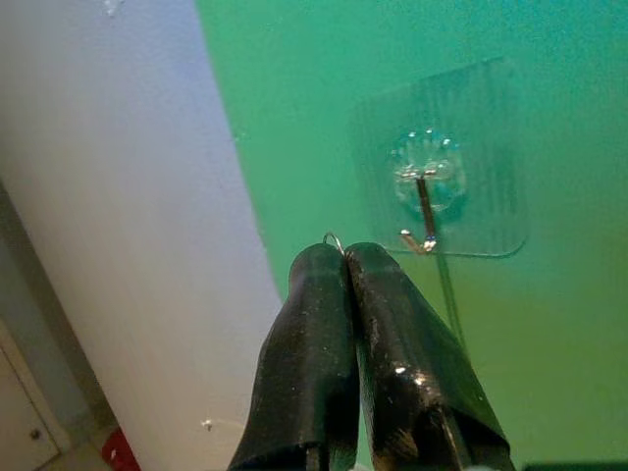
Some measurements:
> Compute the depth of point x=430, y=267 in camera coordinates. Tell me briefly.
The camera is separated from point x=430, y=267 by 13.7 cm.
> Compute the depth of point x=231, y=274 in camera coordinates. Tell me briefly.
The camera is separated from point x=231, y=274 by 24.9 cm.
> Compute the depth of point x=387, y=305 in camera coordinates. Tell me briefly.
The camera is separated from point x=387, y=305 by 6.9 cm.
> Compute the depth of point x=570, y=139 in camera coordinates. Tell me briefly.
The camera is separated from point x=570, y=139 by 9.6 cm.
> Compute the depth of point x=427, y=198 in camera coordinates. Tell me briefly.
The camera is separated from point x=427, y=198 by 12.8 cm.
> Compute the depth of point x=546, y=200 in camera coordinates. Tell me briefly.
The camera is separated from point x=546, y=200 by 10.5 cm.
